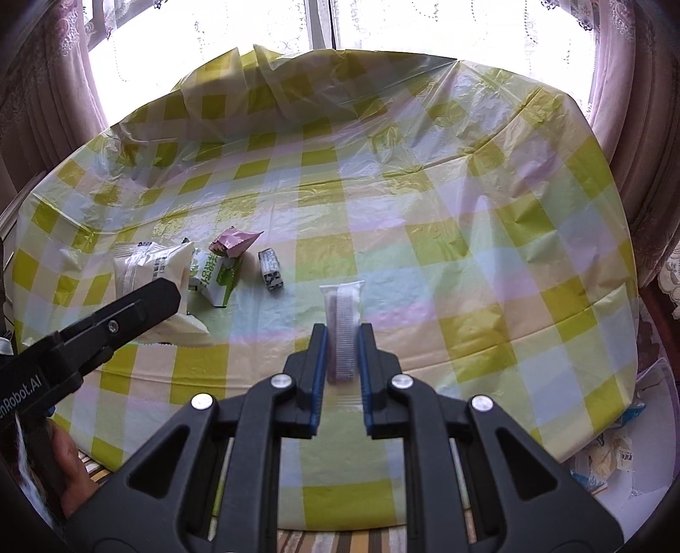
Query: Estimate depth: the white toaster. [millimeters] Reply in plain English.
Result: I'd need a view that shows the white toaster, and this one doesn't.
